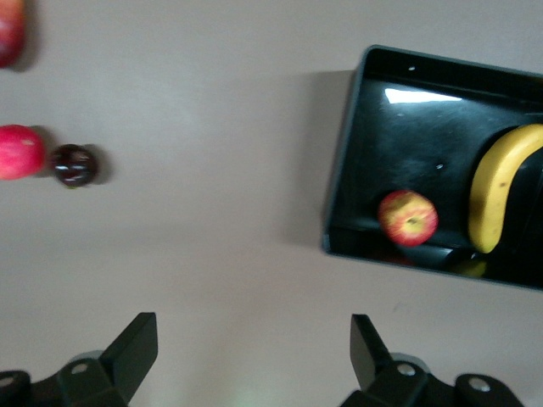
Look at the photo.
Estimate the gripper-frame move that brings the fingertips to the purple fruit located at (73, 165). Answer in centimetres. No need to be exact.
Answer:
left: 26 centimetres, up: 9 centimetres, forward: 29 centimetres
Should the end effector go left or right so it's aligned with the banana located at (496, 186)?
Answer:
right
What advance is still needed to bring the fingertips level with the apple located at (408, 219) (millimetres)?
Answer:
about 261 millimetres
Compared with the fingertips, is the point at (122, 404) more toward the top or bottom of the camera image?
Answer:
bottom
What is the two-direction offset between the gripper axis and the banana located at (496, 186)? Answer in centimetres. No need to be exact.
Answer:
right: 30 centimetres, up: 7 centimetres
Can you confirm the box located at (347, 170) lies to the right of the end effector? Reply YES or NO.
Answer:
YES
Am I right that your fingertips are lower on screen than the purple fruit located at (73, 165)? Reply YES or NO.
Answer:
YES
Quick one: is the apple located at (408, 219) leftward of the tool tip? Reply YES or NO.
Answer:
NO
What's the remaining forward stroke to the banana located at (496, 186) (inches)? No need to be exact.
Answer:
about 11 inches
